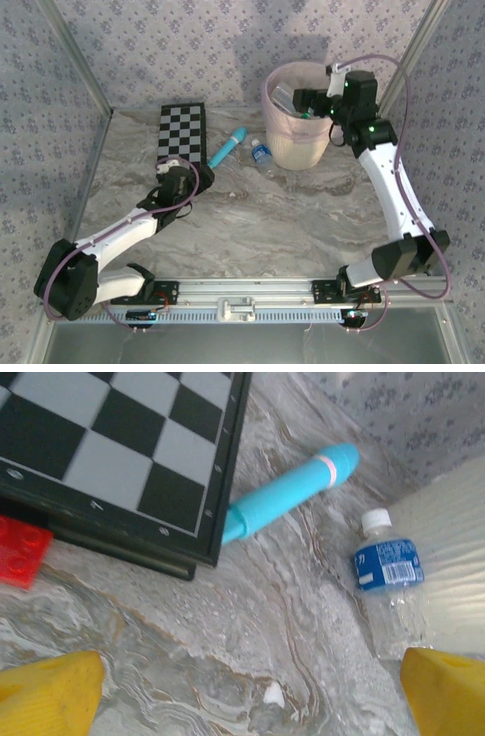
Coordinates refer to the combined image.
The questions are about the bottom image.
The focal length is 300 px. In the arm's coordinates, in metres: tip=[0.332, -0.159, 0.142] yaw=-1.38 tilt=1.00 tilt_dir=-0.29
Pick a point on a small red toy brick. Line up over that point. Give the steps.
Small red toy brick: at (21, 550)
Going straight down, the gripper lands at: (135, 671)
Gap right in the picture ≈ -0.074 m
Gap up in the picture ≈ 0.058 m
Picture right, in the arm's axes = (cos(yaw), sin(yaw)) = (cos(-1.38), sin(-1.38)) = (0.190, -0.982)
Picture up, in the arm's axes = (-sin(yaw), cos(yaw)) = (0.982, 0.190)
Move = gap right · picture right + gap up · picture up = -0.074 · (0.190, -0.982) + 0.058 · (0.982, 0.190) = (0.043, 0.084) m
New position = tip + move = (0.332, -0.159) + (0.043, 0.084) = (0.375, -0.075) m
Length of the move = √(0.043² + 0.084²) = 0.094 m
Lined up before the move (within 0.02 m)? 0.094 ≥ 0.02, so no
